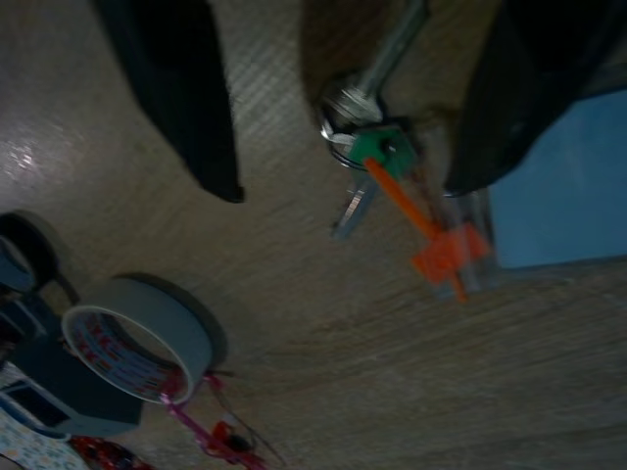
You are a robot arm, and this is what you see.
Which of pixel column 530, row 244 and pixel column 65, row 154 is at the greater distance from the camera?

Pixel column 65, row 154.

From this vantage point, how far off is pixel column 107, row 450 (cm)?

About 39.6 cm.

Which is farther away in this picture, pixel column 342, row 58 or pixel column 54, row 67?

Pixel column 54, row 67.

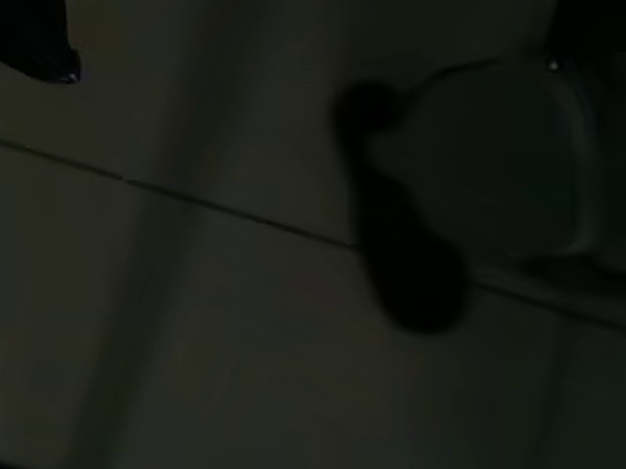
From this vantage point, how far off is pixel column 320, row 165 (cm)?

About 58.8 cm.

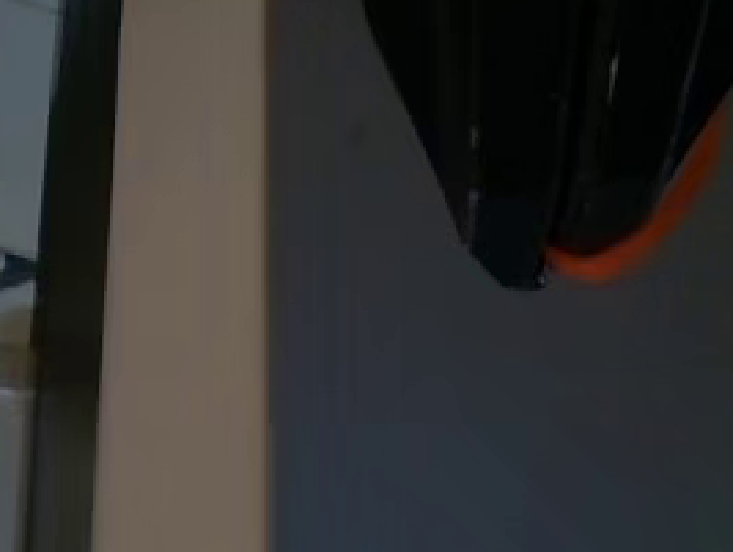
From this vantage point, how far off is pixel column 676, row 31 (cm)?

About 7.2 cm.

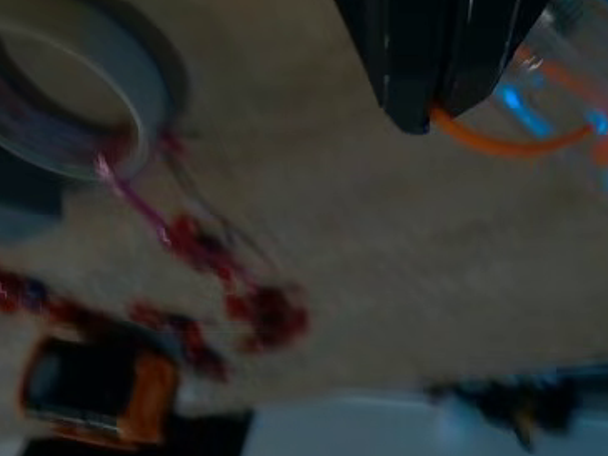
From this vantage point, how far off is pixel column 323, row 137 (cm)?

About 28.4 cm.

